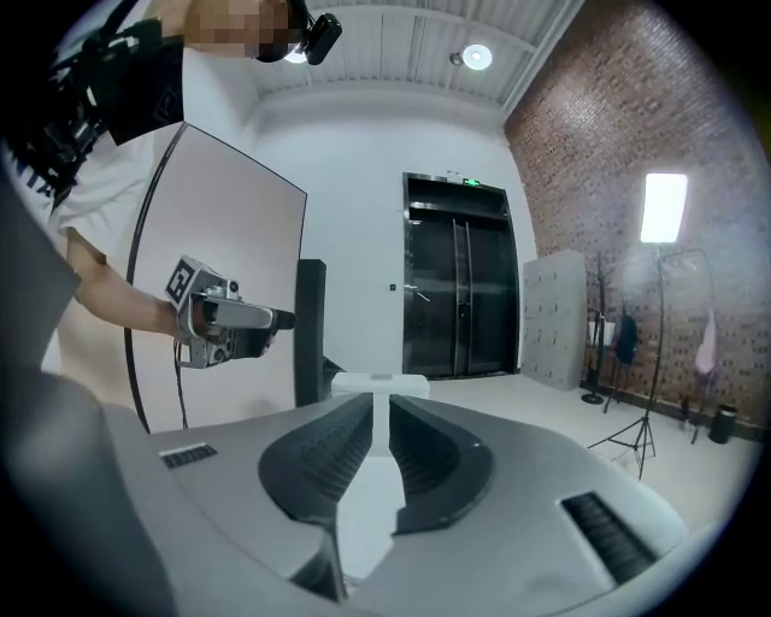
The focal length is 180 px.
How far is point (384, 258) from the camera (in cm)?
257.1
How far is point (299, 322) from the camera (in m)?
1.116
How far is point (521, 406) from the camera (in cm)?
153.2
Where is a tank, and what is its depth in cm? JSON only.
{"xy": [380, 387], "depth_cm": 61.0}
